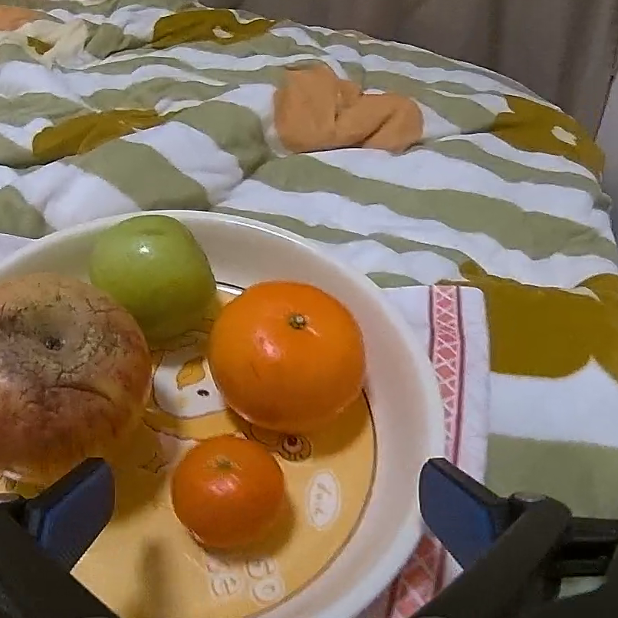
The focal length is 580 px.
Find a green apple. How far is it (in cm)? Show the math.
Pixel: (149, 262)
Edge pixels: (111, 227), (202, 318)
Size in pixels = sqrt((202 - 111)^2 + (318 - 227)^2) = 129 px
True size: about 5.3 cm
Depth = focal length * true size / size in pixels = 580 * 5.3 / 129 = 23.8 cm
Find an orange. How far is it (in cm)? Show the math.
Pixel: (286, 349)
Edge pixels: (209, 350), (364, 365)
Size in pixels = sqrt((364 - 209)^2 + (365 - 350)^2) = 156 px
True size: about 5.7 cm
Depth = focal length * true size / size in pixels = 580 * 5.7 / 156 = 21.2 cm
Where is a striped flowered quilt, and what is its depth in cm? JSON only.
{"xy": [31, 117], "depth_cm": 73.1}
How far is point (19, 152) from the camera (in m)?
0.680
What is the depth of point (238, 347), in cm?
20.3
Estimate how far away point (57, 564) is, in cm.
7.3
